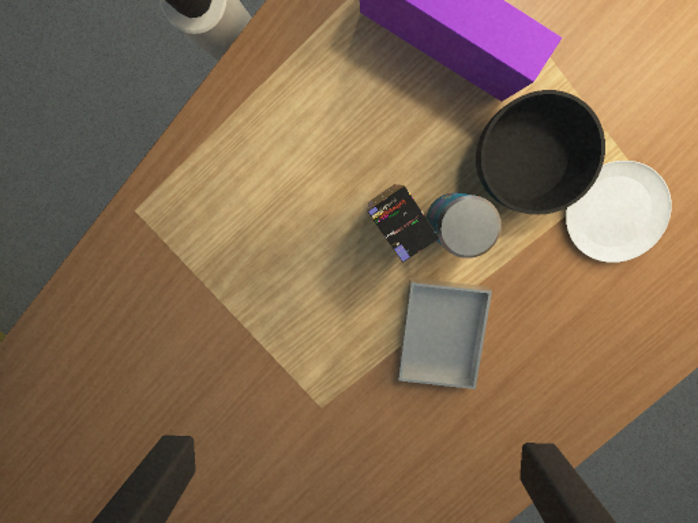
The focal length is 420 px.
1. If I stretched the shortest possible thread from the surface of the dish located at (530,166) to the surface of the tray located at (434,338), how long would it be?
114 mm
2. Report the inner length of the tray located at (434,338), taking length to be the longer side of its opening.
142 mm
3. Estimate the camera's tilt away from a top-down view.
11°
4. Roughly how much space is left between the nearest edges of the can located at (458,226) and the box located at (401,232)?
10 mm
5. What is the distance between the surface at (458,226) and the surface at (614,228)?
260 mm
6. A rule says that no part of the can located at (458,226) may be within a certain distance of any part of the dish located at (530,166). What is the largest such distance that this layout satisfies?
16 mm
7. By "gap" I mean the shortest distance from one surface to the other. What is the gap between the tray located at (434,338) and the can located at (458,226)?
54 mm
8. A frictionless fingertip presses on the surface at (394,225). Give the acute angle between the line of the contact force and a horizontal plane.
90°
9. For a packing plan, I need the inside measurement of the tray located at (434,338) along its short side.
105 mm
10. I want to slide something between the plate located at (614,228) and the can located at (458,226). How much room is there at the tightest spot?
116 mm
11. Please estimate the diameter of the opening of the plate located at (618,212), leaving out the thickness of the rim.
136 mm
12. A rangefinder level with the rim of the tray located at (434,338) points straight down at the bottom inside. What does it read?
25 mm
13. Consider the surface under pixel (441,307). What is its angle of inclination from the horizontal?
0°
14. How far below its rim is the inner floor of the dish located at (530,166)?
61 mm
